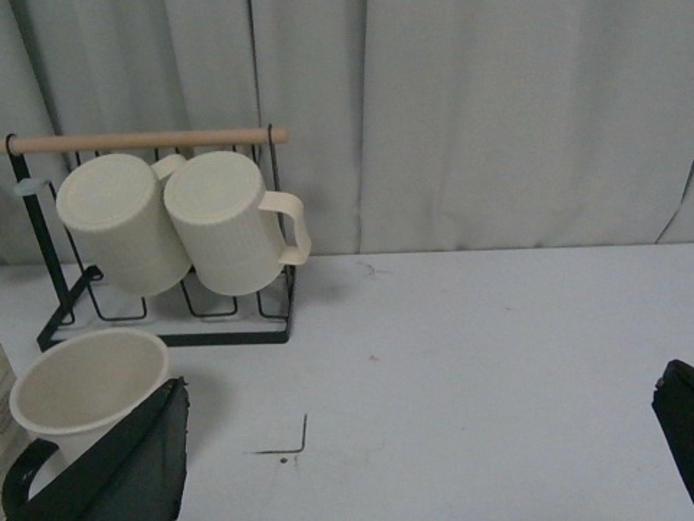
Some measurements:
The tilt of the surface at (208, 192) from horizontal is 27 deg.
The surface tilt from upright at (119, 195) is 62 deg.
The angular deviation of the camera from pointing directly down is 58 deg.
